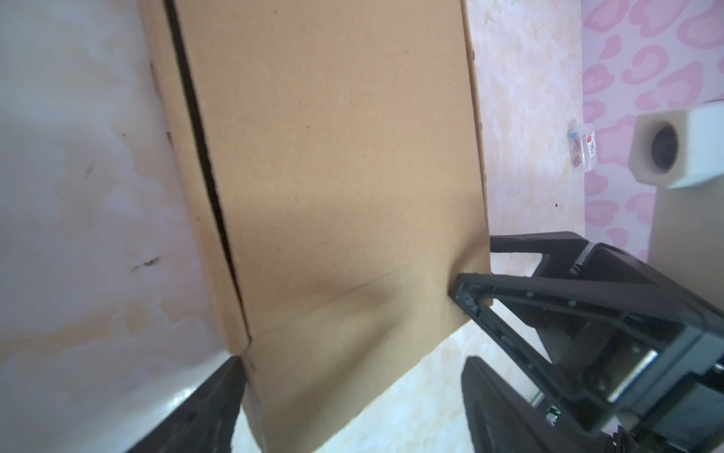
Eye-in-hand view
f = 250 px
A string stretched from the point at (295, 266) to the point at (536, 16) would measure 47.0cm.
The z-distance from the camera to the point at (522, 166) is 32.0cm.
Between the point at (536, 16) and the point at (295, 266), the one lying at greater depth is the point at (536, 16).
